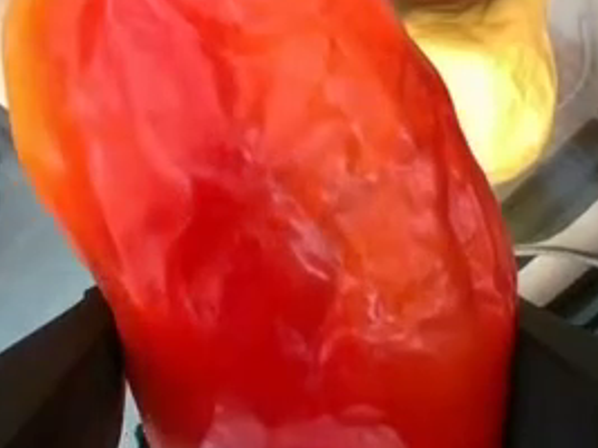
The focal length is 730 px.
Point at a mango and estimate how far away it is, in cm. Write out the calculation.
Pixel: (256, 191)
Endpoints: (90, 269), (451, 105)
Size in pixels = √((451 − 90)² + (269 − 105)²) = 397 px
Real size ≈ 4.8 cm
Distance from the camera = focal length × real size ÷ size in pixels = 730 × 4.8 ÷ 397 = 8.8 cm
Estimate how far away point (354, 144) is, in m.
0.081
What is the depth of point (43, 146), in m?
0.088
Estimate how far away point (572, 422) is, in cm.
7.8
